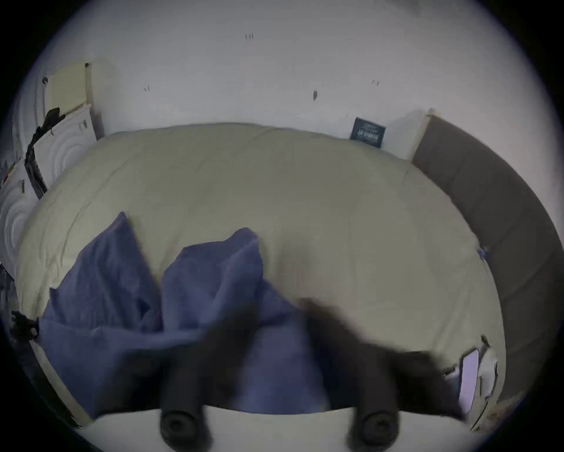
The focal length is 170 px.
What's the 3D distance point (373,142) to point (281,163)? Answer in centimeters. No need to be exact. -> 57 cm.
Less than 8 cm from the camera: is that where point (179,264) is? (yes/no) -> No.
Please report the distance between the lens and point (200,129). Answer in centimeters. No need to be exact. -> 46 cm.
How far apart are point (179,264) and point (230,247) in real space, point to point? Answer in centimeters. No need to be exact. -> 7 cm.
